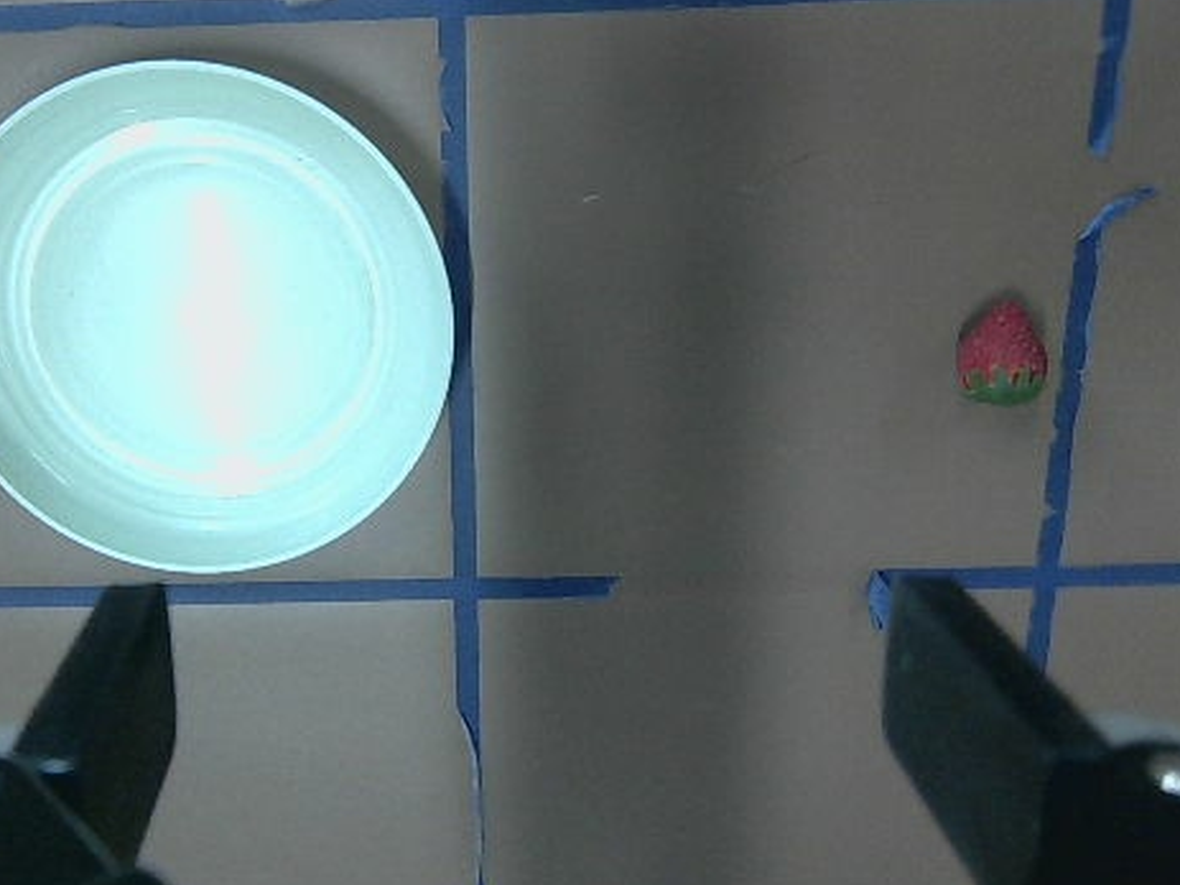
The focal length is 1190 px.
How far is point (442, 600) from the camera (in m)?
0.50
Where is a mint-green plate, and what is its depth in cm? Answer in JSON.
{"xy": [192, 320], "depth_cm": 46.5}
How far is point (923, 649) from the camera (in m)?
0.13
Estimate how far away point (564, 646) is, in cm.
50.6
